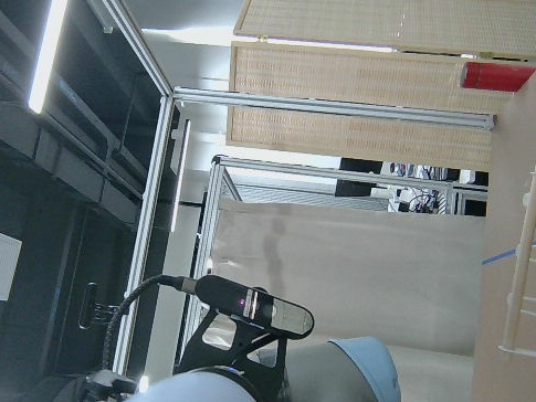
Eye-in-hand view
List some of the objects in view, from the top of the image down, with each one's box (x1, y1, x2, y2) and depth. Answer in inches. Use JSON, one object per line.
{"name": "woven folding screen", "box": [230, 43, 512, 114], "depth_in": 71.3}
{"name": "red cylindrical can", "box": [461, 62, 536, 92], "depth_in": 48.7}
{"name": "woven folding screen", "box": [228, 107, 491, 171], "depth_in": 77.2}

